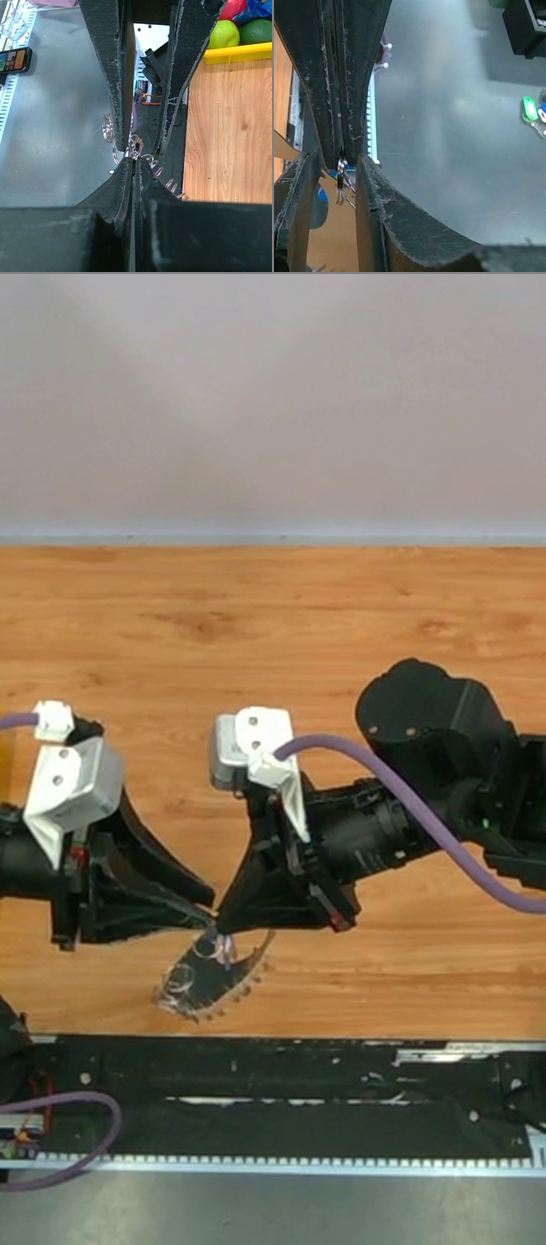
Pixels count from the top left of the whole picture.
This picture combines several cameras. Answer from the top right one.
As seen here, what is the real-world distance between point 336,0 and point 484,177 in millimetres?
545

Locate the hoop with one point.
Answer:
[335, 232]

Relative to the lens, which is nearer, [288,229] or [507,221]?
[288,229]

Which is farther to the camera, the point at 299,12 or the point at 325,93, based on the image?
the point at 325,93

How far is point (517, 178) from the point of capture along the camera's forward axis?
65.4cm

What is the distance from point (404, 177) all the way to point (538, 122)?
0.274 metres

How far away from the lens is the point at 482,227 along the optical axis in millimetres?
592

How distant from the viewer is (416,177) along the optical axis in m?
0.589

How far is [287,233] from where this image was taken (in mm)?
75

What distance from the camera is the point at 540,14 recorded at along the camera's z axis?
2.752 feet

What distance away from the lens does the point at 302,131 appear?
21.85 inches

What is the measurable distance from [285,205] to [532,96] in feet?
2.310

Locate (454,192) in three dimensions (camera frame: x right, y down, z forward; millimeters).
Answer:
(61, 81, 600)

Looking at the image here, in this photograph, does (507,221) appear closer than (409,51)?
Yes

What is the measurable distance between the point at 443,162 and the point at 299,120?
0.224 meters

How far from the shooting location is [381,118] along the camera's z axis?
0.613 metres

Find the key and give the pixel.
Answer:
(342, 180)

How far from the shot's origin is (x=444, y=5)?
783 millimetres

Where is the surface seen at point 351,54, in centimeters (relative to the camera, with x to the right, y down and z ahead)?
(-1.9, -2.6, 12.3)
